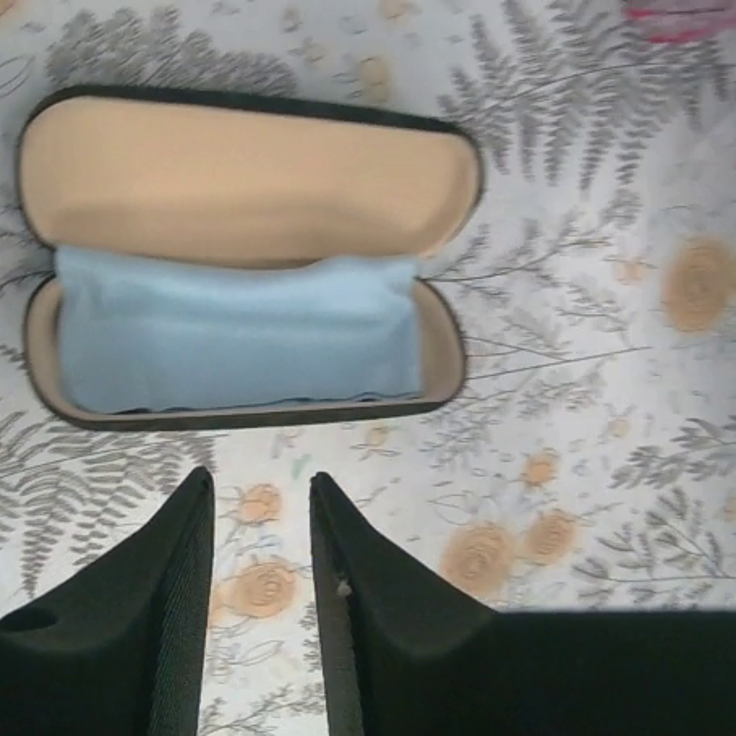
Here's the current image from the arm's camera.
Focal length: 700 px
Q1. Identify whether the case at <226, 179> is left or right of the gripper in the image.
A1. left

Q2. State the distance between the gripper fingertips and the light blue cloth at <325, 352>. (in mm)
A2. 138 millimeters

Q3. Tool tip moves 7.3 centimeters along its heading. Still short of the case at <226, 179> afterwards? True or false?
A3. true

